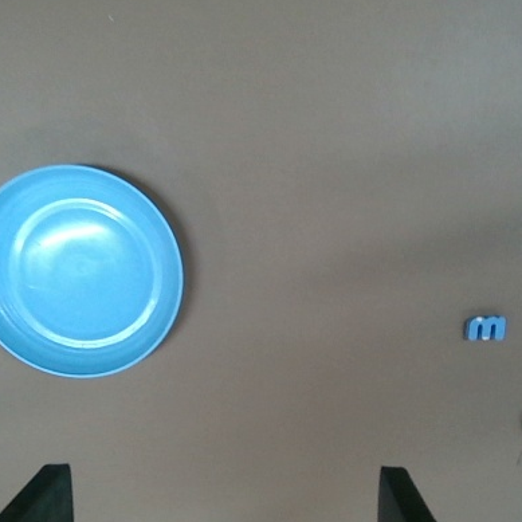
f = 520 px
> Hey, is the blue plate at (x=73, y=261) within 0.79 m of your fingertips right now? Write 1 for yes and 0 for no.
1
